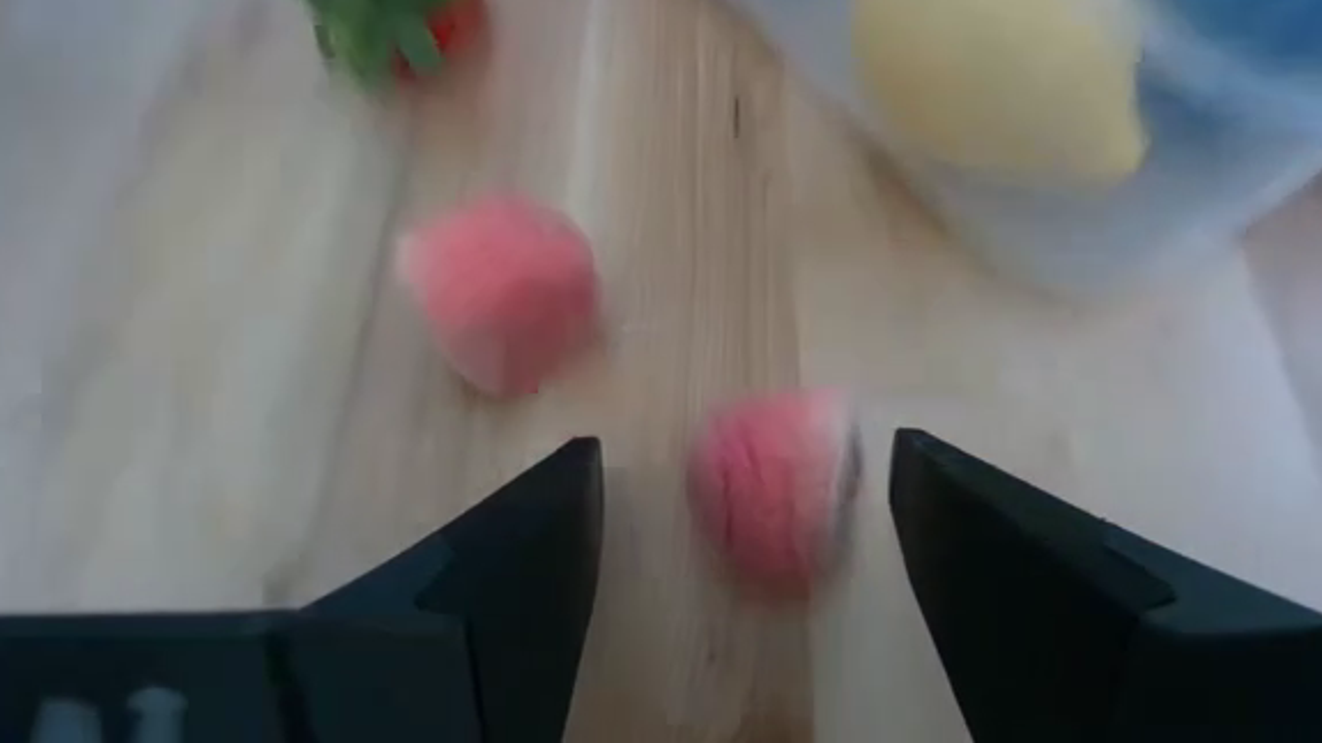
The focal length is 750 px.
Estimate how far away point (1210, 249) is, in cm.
14.4
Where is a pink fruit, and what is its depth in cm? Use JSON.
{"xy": [495, 267], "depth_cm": 11.2}
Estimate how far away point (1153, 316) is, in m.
0.14
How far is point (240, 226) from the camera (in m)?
0.14
